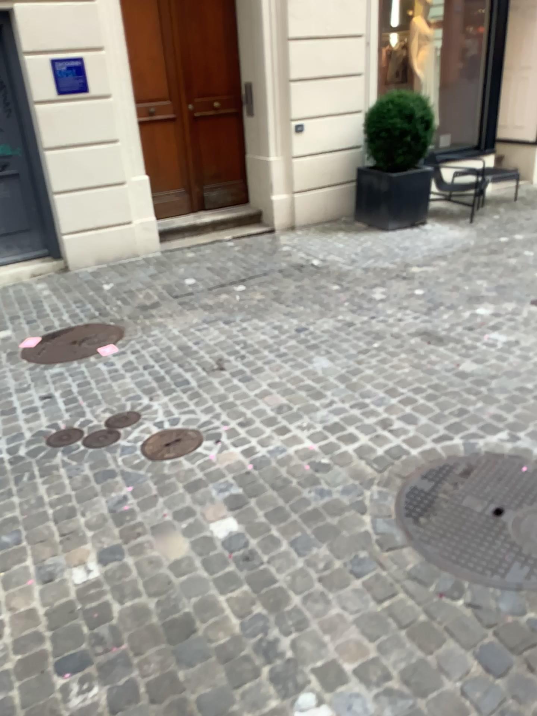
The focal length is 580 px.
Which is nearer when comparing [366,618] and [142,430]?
[366,618]

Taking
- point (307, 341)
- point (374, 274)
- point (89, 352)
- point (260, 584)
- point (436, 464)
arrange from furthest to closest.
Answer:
point (374, 274), point (89, 352), point (307, 341), point (436, 464), point (260, 584)

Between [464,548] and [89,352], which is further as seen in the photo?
[89,352]

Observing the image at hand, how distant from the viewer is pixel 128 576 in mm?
1988

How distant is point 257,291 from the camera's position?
4.73m

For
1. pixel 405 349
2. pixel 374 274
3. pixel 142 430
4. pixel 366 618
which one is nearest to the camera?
pixel 366 618

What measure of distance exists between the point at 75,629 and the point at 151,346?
2299 mm

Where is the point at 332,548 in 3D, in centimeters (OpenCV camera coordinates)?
(23, 68, 201)

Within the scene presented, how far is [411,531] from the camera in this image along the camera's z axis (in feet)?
6.68

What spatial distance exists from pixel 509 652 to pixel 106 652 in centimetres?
114

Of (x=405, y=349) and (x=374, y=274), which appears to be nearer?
(x=405, y=349)

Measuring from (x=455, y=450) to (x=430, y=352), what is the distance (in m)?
1.01

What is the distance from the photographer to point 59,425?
3.05 meters

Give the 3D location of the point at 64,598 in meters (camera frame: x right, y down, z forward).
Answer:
(-0.67, 0.82, 1.93)

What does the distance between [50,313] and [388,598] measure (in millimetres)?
3822

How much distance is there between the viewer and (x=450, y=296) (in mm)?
4230

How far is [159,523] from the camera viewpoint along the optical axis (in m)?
2.23

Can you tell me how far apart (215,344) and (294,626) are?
231 cm

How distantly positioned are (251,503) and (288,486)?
168mm

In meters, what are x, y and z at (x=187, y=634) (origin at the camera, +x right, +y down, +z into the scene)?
(-0.24, 0.85, 1.75)

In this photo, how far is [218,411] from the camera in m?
3.00

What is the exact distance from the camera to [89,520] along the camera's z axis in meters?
2.30

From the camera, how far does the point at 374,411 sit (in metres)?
2.82
